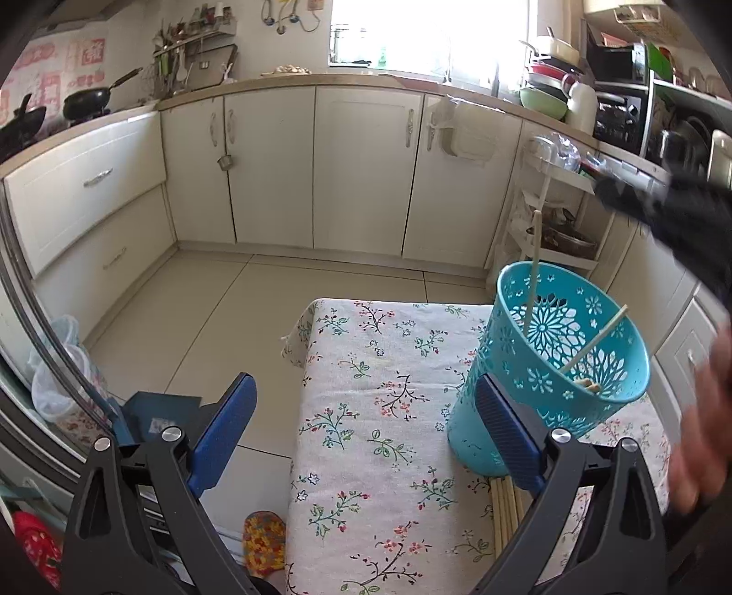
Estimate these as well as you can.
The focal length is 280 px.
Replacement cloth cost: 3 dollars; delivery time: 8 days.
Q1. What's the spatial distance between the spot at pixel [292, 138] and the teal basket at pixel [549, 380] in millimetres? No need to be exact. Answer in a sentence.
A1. The estimated distance from the teal basket at pixel [549, 380] to the spot at pixel [292, 138] is 1042 mm.

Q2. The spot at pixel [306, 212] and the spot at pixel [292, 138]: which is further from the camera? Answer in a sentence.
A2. Between the spot at pixel [306, 212] and the spot at pixel [292, 138], the more distant from the lens is the spot at pixel [306, 212].

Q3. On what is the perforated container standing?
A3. The perforated container is standing on a table covered with a floral cloth.

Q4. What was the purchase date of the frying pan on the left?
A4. The photo cannot show that.

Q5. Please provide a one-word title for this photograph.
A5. Kitchen

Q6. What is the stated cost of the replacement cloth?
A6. 3 dollars

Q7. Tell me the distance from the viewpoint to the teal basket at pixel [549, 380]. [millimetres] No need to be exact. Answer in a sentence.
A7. The teal basket at pixel [549, 380] lies at roughly 114 mm from the camera.

